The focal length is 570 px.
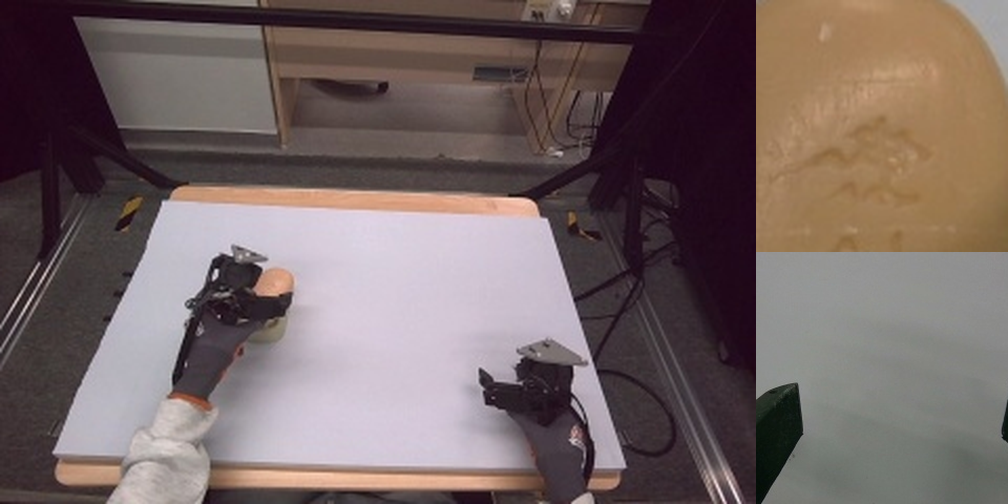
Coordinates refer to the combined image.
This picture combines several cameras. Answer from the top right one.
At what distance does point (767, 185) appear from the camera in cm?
7.9

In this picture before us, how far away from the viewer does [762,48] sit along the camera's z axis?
8.7 centimetres

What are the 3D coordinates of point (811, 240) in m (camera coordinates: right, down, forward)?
(-0.010, 0.016, 0.076)

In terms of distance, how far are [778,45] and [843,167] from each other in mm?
22

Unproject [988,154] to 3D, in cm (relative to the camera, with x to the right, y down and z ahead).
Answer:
(1.6, 0.4, 8.8)

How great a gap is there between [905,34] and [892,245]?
0.033 m

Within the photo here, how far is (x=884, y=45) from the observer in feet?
0.289

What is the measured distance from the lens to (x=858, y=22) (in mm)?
90

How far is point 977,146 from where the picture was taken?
0.285 feet

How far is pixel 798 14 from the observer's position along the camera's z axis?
0.295ft

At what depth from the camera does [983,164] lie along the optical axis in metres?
0.086

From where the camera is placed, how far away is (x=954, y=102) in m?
0.088

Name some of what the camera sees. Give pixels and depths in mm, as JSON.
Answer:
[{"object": "tan soap bar", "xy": [869, 219], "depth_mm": 78}]
